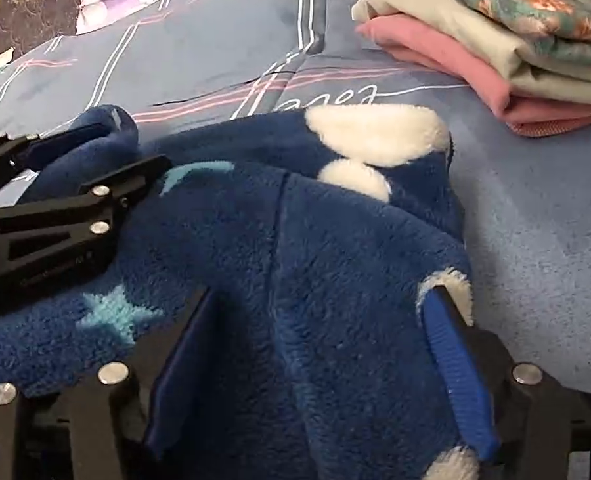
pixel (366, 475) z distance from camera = 3.2 inches
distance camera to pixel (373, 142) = 5.9 inches
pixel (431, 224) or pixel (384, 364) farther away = pixel (431, 224)
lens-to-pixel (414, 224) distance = 5.0 inches
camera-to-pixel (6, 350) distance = 4.0 inches
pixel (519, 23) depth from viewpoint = 4.4 inches
